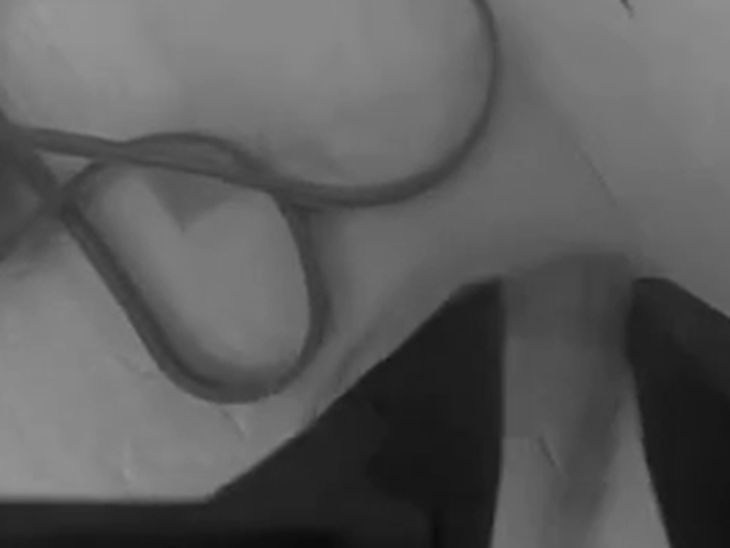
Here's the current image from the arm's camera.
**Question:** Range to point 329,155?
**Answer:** 108mm

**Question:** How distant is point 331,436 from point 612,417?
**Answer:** 52mm

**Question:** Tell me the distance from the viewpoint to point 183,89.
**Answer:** 110mm

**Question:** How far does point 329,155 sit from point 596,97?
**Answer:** 32mm

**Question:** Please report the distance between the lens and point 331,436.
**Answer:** 68mm

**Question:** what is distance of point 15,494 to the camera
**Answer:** 127mm

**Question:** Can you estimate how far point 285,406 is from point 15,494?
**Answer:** 39mm

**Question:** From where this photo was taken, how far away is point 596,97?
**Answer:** 100mm

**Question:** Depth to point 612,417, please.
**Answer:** 108mm

